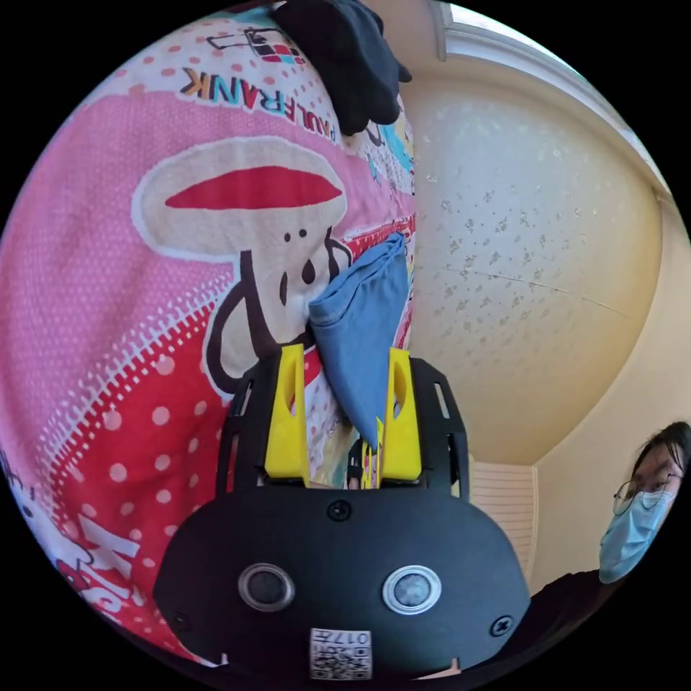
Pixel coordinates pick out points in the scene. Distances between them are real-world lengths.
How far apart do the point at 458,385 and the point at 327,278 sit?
5.916ft

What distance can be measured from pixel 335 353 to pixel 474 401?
6.505 ft

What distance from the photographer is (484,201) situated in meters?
0.792

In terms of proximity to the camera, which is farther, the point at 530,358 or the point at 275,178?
the point at 530,358

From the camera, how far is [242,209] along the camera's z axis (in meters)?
0.087

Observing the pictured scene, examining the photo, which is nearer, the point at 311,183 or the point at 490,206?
the point at 311,183

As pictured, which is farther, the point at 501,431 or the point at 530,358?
the point at 501,431

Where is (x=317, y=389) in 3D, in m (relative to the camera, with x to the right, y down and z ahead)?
(-0.029, 0.034, 0.195)

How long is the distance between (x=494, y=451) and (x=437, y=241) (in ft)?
8.341

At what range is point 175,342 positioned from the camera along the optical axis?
7.0cm

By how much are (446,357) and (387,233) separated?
136.2cm

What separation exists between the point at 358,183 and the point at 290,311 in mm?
219

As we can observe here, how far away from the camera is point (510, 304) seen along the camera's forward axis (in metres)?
1.083

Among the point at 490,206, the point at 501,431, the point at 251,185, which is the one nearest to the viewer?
the point at 251,185

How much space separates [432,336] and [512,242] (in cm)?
86.5

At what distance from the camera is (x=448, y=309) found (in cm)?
128.9

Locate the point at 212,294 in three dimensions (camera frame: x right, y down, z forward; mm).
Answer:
(-66, -29, 85)

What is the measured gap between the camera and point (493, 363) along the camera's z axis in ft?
4.571

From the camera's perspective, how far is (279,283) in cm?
13.1

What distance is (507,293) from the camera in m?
1.050

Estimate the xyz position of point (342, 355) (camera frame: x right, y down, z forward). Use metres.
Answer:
(-0.005, 0.002, 0.193)

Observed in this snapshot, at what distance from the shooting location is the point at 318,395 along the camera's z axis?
0.198 meters

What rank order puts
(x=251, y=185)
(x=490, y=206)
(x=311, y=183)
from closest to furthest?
(x=251, y=185) < (x=311, y=183) < (x=490, y=206)
